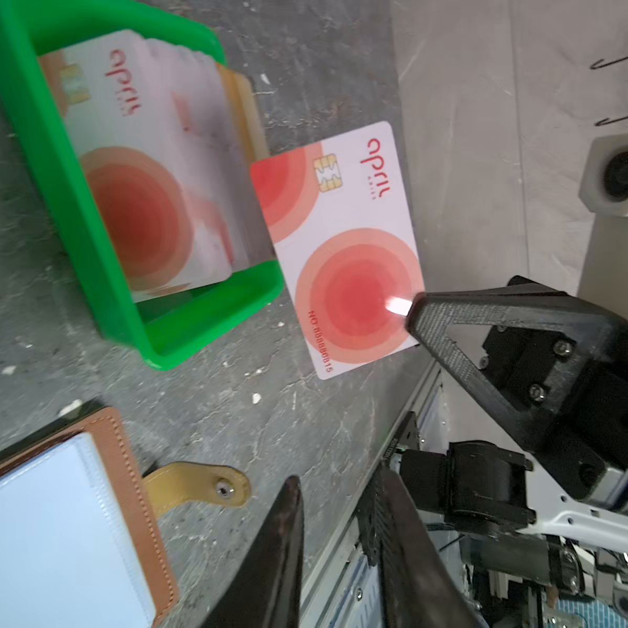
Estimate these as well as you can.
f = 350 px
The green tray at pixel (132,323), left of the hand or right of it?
left
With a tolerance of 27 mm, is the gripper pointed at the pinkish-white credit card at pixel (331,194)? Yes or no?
no
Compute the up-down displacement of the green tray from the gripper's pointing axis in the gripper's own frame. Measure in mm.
up: 21
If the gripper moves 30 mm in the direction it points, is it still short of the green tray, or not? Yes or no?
yes
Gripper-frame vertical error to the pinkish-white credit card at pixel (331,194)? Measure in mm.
up: 61
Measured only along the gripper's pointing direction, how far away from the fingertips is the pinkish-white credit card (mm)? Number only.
71
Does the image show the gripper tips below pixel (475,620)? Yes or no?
no
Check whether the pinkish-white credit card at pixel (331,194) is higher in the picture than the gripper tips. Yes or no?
yes
